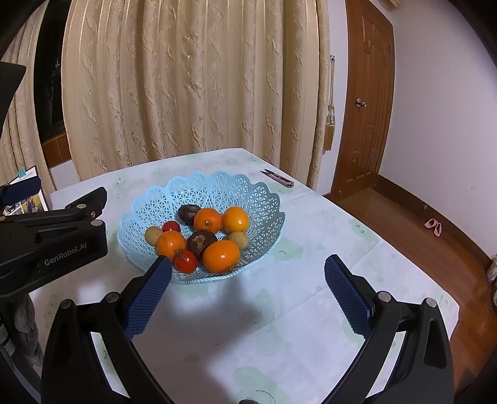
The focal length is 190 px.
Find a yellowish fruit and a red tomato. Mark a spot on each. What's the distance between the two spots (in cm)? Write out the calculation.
Yellowish fruit: at (152, 233), depth ≈ 22.6 cm
Red tomato: at (185, 261), depth ≈ 19.9 cm
Offset in the image plane ≈ 6.0 cm
Depth offset = 22.6 − 19.9 = 2.7 cm
Straight-line distance = √(offset in the image plane² + depth offset²) = √(6.0² + 2.7²) = 6.6 cm
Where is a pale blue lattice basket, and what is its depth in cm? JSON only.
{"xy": [220, 191], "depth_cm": 32.2}
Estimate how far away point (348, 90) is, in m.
1.085
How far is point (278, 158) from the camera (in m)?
0.910
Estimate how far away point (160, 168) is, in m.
0.466
